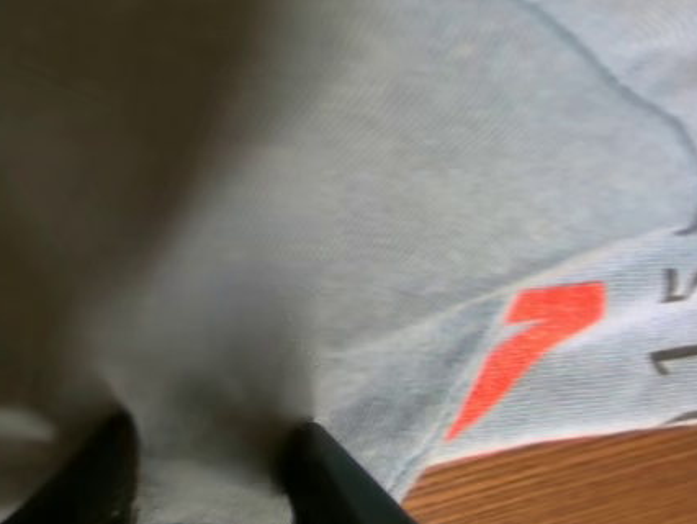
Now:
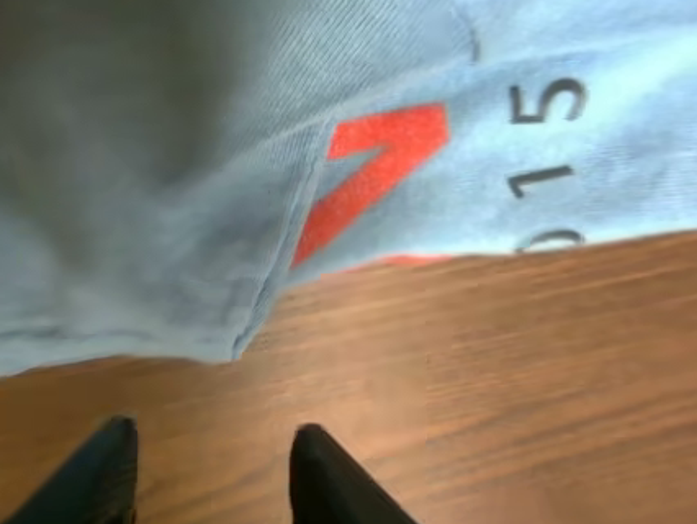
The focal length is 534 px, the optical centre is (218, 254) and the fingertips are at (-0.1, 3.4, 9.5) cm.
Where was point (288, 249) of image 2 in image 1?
[445, 427]
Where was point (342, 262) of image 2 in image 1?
[488, 440]
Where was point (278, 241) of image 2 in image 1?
[436, 418]
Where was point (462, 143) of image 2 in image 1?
[612, 320]
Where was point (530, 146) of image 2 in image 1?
[671, 322]
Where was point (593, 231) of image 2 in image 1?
out of view
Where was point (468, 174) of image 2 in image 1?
[610, 347]
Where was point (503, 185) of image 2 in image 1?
[645, 360]
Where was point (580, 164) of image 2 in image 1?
out of view
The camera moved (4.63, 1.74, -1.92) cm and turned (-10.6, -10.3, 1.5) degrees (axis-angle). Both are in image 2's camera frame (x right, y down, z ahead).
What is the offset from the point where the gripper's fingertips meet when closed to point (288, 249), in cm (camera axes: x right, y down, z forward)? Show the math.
In image 1: (445, 427)
Lens distortion: small
Without the rotation = (445, 427) rotated by (10.6, 10.3, -1.5) degrees = (560, 327)
Disparity in x = 560 − 288 = 272 px
Pixels from centre = 560 − 218 = 342 px
Depth = (focal length × move right − pixels from centre × move ahead) ÷ disparity = (534 × 4.63 − 342 × (-1.92)) ÷ 272 = (2472.42 − (-656.64)) ÷ 272 = 3129.06 ÷ 272 = 11.5 cm
Right of the camera = (x − centre x) × depth ÷ focal length = (288 − 218) × 11.5 ÷ 534 = 1.5 cm
Down from the camera = (y − centre y) × depth ÷ focal length = (249 − 254) × 11.5 ÷ 534 = -0.1 cm
From the fingertips = (right, down, depth) − fingertips = (1.5, -0.1, 11.5) − (-0.1, 3.4, 9.5) = (1.6, -3.5, 2.0) cm
Between the fingers? no
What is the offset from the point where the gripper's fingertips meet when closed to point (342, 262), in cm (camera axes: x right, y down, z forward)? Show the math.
In image 1: (488, 440)
Lens distortion: small
Without the rotation = (488, 440) rotated by (10.6, 10.3, -1.5) degrees = (609, 341)
Disparity in x = 609 − 342 = 267 px
Pixels from centre = 609 − 218 = 391 px
Depth = (focal length × move right − pixels from centre × move ahead) ÷ disparity = (534 × 4.63 − 391 × (-1.92)) ÷ 267 = (2472.42 − (-750.72)) ÷ 267 = 3223.14 ÷ 267 = 12.1 cm
Right of the camera = (x − centre x) × depth ÷ focal length = (342 − 218) × 12.1 ÷ 534 = 2.8 cm
Down from the camera = (y − centre y) × depth ÷ focal length = (262 − 254) × 12.1 ÷ 534 = 0.2 cm
From the fingertips = (right, down, depth) − fingertips = (2.8, 0.2, 12.1) − (-0.1, 3.4, 9.5) = (2.9, -3.2, 2.6) cm
Between the fingers? no
